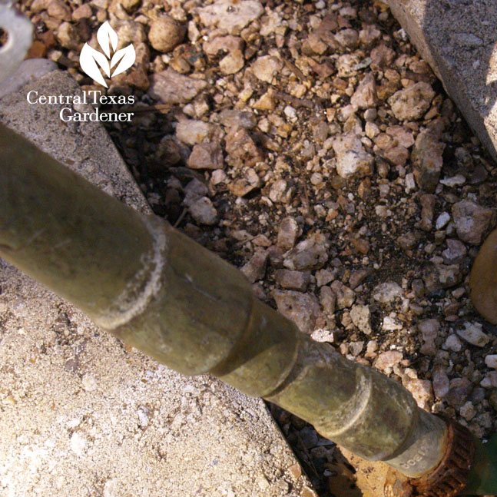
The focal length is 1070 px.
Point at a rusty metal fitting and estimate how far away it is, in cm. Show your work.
Location: (449, 465)
Opposite edges: (433, 496), (468, 429)
Span in pixels = √((468 - 433)² + (496 - 429)²) = 76 px
Actual span ≈ 2.9 cm
Distance from the camera = focal length × actual span / span in pixels = 1070 × 2.9 / 76 = 40.8 cm
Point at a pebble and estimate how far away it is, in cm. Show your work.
Location: (427, 160)
Opposite edges: (427, 130), (427, 190)
Span in pixels = 190 - 130 = 60 px
Actual span ≈ 2.9 cm
Distance from the camera = focal length × actual span / span in pixels = 1070 × 2.9 / 60 = 51.7 cm
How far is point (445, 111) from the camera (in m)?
0.52
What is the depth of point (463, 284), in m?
0.48
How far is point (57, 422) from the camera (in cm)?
43.6
